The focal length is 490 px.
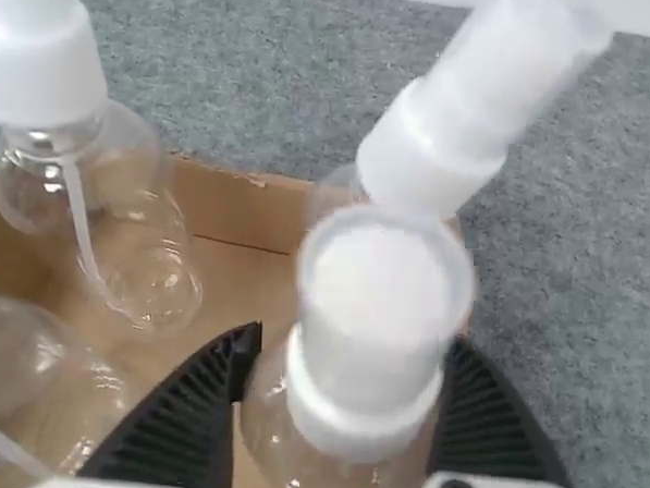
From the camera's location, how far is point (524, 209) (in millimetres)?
230

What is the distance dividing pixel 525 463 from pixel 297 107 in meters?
0.23

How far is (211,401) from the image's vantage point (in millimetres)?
99

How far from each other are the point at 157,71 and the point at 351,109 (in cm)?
11.1

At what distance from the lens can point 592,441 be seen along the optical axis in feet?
0.60

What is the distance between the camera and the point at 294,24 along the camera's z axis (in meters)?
0.30

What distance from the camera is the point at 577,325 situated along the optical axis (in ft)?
0.67

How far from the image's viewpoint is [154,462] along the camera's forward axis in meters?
0.08

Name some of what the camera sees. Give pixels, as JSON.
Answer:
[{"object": "upright clear bottle", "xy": [360, 345]}]

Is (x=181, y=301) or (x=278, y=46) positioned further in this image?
(x=278, y=46)

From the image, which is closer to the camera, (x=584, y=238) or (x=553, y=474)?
(x=553, y=474)

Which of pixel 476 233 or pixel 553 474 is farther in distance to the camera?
pixel 476 233

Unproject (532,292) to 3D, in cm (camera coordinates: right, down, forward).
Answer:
(8.9, 2.1, 21.0)

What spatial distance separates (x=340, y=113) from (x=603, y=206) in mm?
139

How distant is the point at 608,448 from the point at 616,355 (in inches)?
1.45

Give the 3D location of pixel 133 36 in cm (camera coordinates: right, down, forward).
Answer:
(-11.2, -12.1, 28.9)

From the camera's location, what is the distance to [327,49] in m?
0.29

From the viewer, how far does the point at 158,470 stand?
82 mm
